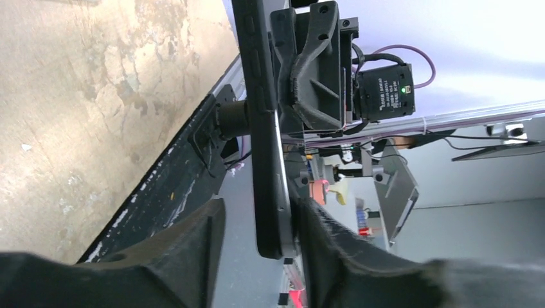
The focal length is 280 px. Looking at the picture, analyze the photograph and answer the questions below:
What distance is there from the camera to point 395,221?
743 mm

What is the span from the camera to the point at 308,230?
0.095 m

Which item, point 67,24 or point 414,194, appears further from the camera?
point 414,194

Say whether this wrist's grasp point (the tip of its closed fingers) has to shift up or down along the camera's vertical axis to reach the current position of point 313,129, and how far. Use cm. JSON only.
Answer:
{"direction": "up", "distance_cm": 4.6}

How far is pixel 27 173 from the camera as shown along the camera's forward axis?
20.6 cm

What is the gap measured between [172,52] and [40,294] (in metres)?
0.427

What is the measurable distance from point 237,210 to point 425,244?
3198 mm

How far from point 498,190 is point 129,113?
148.21 inches

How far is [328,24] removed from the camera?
0.666 feet

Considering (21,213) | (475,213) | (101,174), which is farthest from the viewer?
(475,213)

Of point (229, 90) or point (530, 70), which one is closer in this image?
point (229, 90)

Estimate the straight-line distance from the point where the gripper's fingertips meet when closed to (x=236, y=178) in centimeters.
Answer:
40.9

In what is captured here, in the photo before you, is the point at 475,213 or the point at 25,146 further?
the point at 475,213

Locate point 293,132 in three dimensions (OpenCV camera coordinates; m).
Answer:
(0.010, -0.014, 0.161)

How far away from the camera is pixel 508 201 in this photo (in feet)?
10.253

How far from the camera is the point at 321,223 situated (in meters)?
0.102

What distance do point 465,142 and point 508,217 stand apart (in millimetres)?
3163

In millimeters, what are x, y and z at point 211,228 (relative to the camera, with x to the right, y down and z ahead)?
(-23, 25, 97)

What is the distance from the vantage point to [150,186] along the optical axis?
0.326 m

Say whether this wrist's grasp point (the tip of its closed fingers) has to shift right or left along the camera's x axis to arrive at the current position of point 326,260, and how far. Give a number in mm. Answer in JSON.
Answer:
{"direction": "right", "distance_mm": 20}

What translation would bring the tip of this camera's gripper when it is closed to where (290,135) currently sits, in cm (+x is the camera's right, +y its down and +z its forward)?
(1.6, -3.7, 0.9)

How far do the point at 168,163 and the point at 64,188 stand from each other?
138 millimetres

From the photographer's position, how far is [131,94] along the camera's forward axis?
0.317 metres

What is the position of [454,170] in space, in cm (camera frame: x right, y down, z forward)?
(187.0, 14.4, 288.7)

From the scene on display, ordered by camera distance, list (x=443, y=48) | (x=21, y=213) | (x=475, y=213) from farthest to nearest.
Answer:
1. (x=475, y=213)
2. (x=443, y=48)
3. (x=21, y=213)

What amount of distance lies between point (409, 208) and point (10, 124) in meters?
0.744

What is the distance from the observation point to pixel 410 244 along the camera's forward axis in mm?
3113
